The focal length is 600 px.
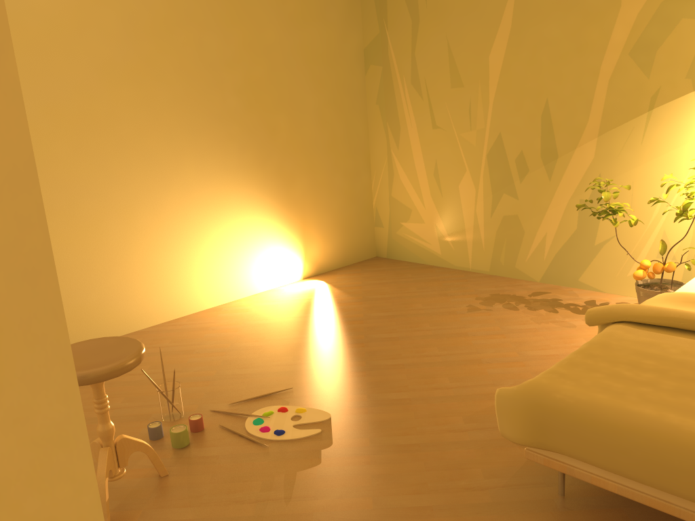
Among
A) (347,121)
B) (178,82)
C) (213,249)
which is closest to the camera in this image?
(178,82)

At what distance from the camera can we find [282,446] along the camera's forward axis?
2.44 meters

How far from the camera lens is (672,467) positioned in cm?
155

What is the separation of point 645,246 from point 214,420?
2.81 meters

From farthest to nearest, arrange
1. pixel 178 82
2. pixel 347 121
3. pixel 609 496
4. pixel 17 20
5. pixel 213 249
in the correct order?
pixel 347 121 → pixel 213 249 → pixel 178 82 → pixel 17 20 → pixel 609 496

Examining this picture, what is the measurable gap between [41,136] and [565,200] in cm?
330

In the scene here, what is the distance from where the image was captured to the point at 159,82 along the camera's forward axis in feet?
12.7

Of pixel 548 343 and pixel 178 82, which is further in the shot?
pixel 178 82

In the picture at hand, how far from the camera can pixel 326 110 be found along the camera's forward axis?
4.87 metres

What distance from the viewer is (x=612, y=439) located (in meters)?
1.66

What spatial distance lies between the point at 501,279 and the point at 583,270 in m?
0.61

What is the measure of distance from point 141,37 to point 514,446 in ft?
10.5

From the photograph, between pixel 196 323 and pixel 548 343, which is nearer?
pixel 548 343

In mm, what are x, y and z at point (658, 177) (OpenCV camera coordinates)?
(1879, -502, 3633)

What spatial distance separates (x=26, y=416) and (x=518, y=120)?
432cm

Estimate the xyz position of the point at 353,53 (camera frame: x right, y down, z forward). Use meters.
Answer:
(0.05, -1.72, 5.00)

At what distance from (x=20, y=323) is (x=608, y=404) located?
1.78 metres

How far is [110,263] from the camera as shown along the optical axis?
3781 millimetres

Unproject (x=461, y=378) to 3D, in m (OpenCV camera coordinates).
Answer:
(0.55, 0.57, 2.93)

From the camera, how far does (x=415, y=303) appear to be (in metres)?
4.10

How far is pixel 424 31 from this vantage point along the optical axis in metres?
4.60

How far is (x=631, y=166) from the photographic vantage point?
3.73 metres

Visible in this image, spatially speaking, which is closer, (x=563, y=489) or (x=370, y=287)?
(x=563, y=489)
